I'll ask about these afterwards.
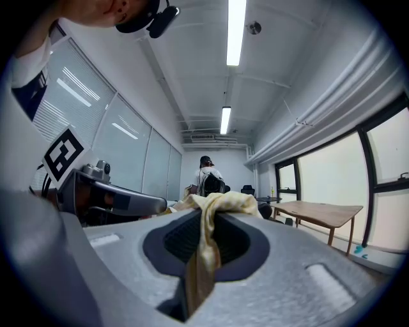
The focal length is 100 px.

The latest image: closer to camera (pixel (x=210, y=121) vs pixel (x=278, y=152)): Pixel (x=278, y=152)
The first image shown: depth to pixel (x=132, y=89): 4.5 ft
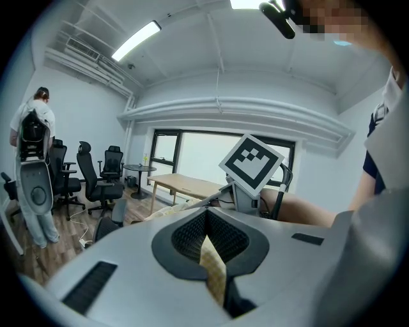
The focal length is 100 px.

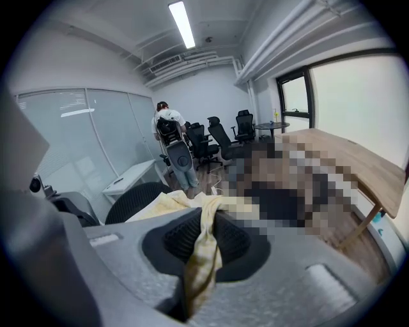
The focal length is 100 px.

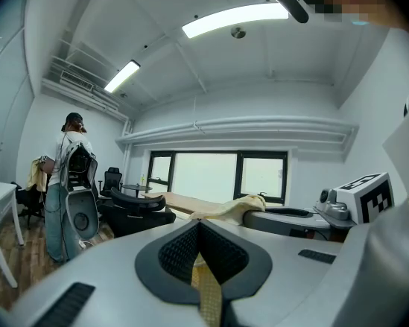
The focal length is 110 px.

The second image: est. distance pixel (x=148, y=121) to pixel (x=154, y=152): 3.2 ft
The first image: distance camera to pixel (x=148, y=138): 6.8 ft
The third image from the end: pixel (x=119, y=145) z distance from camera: 8.5 ft
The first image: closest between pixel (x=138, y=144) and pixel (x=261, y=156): Pixel (x=138, y=144)
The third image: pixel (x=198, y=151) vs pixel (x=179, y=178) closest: Pixel (x=179, y=178)
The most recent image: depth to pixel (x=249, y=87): 7.2 ft
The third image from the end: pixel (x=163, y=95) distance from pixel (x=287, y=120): 10.0 ft
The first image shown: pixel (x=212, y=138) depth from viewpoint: 13.3 ft
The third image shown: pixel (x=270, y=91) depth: 6.1 ft
